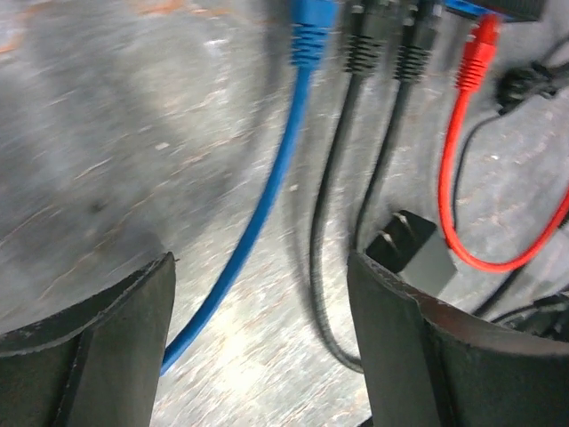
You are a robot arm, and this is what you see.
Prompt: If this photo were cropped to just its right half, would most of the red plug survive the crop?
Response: yes

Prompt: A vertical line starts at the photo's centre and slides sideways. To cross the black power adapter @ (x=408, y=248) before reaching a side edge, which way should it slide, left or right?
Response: right

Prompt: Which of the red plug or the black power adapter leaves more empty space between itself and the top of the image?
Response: the black power adapter

